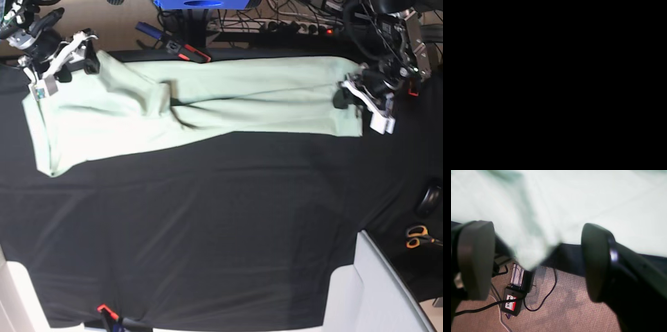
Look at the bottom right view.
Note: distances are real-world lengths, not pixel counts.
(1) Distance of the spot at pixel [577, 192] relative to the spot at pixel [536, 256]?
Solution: 7.1 centimetres.
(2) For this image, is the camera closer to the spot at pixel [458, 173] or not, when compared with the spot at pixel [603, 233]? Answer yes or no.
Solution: No.
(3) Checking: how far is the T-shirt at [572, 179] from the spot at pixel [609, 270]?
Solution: 11.2 centimetres.
